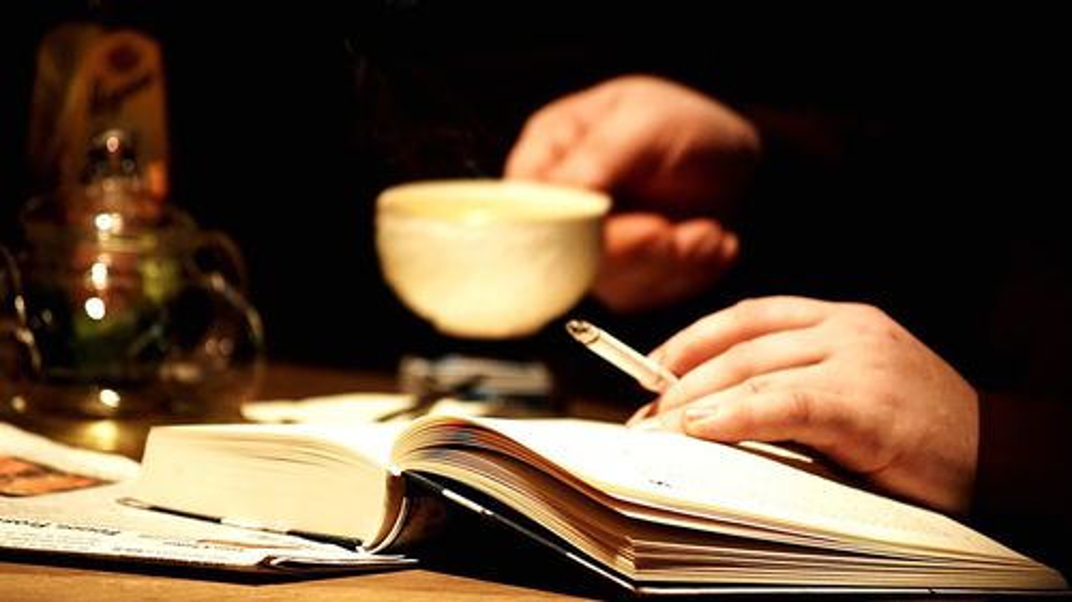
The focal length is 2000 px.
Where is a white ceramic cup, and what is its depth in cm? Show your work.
Pixel: (489, 251)
Edge pixels: (378, 251), (601, 253)
Size in pixels = √((601 − 378)² + (253 − 251)²) = 223 px
Real size ≈ 9.0 cm
Distance = focal length × real size / size in pixels = 2000 × 9.0 / 223 = 80.7 cm
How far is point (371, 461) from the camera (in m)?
0.607
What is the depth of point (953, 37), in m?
1.015
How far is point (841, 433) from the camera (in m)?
0.647
